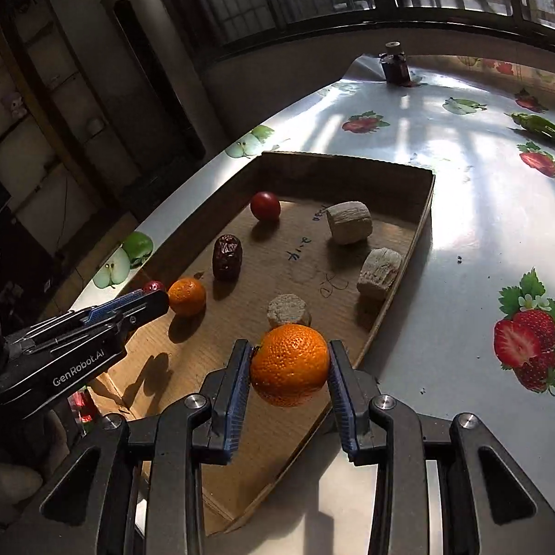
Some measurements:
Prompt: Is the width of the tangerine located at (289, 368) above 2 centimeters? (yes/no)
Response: yes

